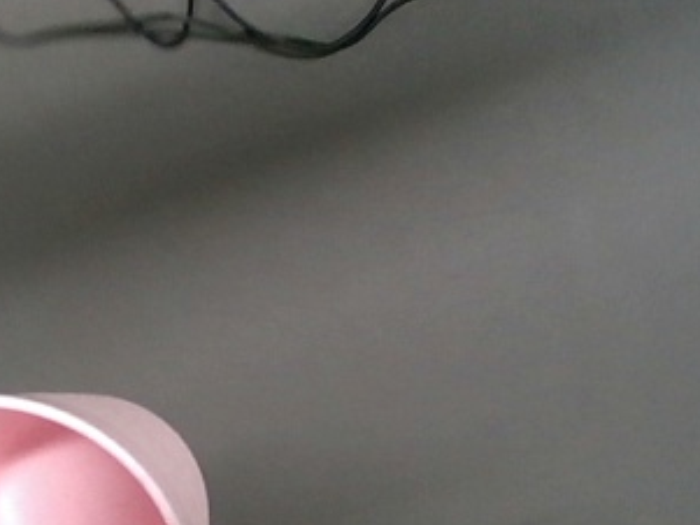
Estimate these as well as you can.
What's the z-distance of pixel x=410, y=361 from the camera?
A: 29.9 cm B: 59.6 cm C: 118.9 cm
B
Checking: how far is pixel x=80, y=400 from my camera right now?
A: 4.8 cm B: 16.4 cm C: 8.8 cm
B
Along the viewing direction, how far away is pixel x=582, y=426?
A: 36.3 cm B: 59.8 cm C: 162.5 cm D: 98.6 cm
B
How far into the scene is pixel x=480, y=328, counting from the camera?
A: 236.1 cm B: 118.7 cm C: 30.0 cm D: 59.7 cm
D
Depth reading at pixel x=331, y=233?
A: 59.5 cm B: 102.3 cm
A
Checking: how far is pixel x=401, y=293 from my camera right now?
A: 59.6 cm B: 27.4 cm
A
